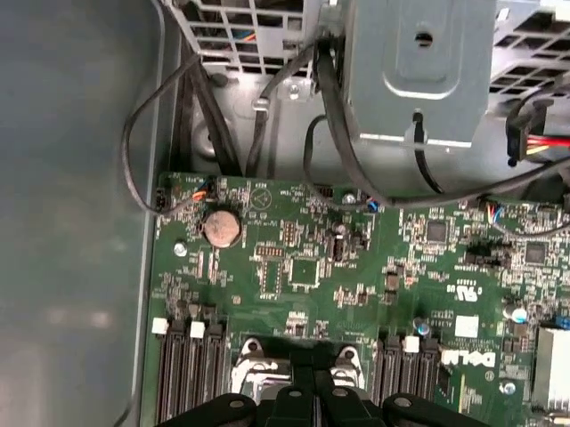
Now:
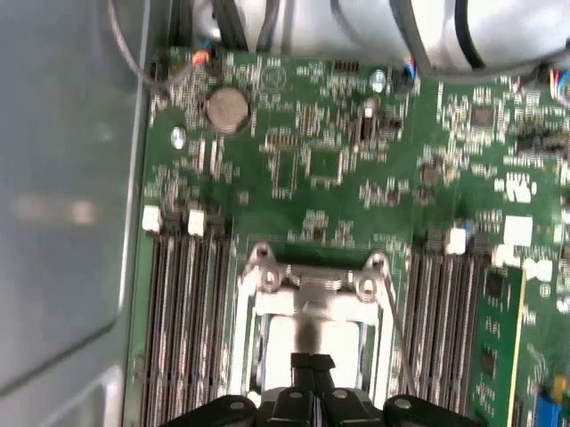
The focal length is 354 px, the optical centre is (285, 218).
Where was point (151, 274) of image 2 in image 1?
[158, 366]
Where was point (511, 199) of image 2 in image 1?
[461, 299]
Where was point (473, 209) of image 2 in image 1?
[429, 308]
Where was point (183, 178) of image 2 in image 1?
[185, 283]
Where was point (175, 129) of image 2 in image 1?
[178, 243]
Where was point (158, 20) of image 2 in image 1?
[162, 146]
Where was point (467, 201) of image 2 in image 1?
[424, 302]
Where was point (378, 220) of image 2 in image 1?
[349, 318]
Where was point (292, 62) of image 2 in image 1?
[276, 185]
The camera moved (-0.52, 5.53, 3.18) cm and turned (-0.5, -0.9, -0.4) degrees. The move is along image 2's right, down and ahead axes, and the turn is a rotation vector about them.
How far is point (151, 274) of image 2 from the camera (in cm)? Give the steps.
Match in image 1: (158, 366)
Lens distortion: small
Corrected for the turn = (158, 366) rotated by (0.5, 0.9, 0.4) degrees = (164, 361)
Parallax in y = 361 − 274 = 87 px
Pixels from centre = 361 − 218 = 143 px
Depth = (focal length × move down − pixels from centre × move ahead) / parallax = (354 × 5.53 − 143 × 3.18) / 87 = (1957.62 − 454.74) / 87 = 1502.88 / 87 = 17.3 cm
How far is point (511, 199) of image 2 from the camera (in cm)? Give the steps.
Match in image 1: (461, 299)
Lens distortion: small
Corrected for the turn = (461, 299) rotated by (0.5, 0.9, 0.4) degrees = (467, 298)
Parallax in y = 298 − 199 = 99 px
Pixels from centre = 298 − 218 = 80 px
Depth = (focal length × move down − pixels from centre × move ahead) / parallax = (354 × 5.53 − 80 × 3.18) / 99 = (1957.62 − 254.4) / 99 = 1703.22 / 99 = 17.2 cm
